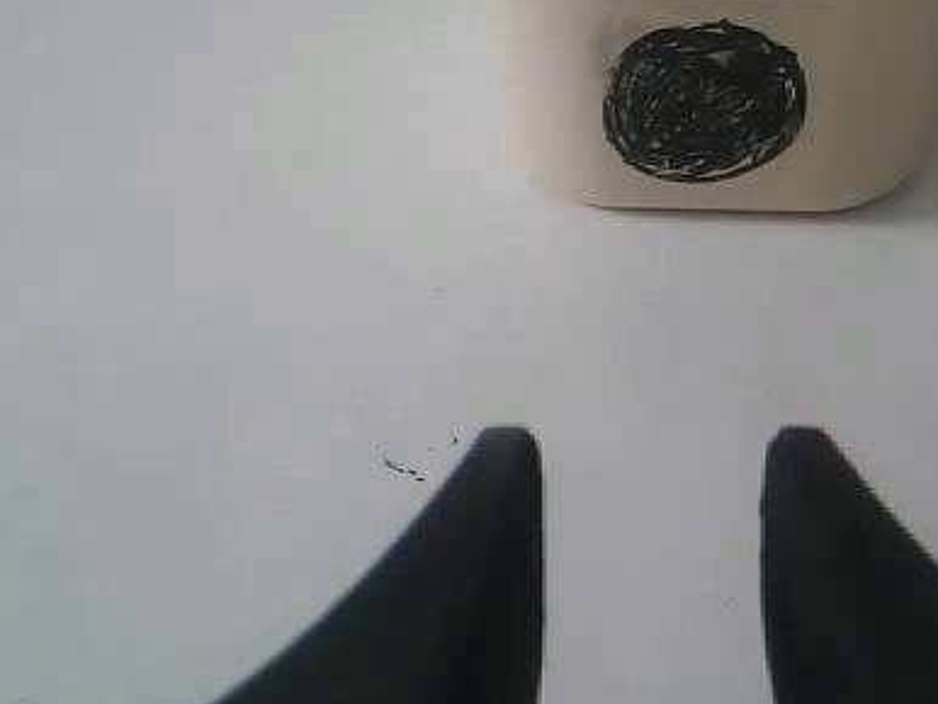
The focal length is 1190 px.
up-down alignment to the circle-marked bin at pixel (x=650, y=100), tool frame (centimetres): down by 4
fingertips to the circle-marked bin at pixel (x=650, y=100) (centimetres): 28
